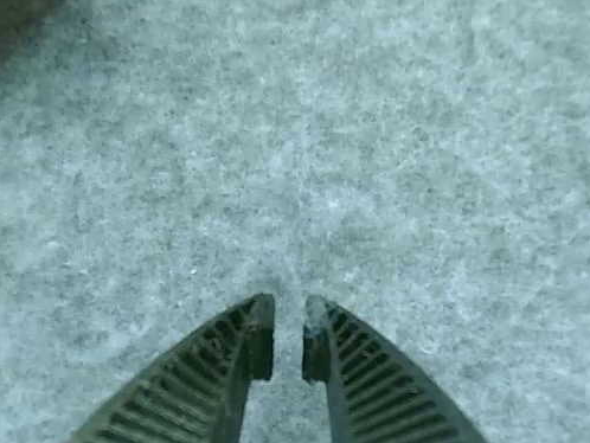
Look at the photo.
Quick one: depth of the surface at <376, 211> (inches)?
I'd say 5.5 inches.

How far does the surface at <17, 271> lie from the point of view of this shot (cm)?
Approximately 15.4 centimetres.

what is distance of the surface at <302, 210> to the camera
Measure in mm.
Roughly 142 millimetres.

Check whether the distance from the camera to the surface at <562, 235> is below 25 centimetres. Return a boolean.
true

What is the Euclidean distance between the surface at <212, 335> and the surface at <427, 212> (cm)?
approx 6.2 centimetres

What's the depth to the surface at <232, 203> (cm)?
Close to 14.6 centimetres.

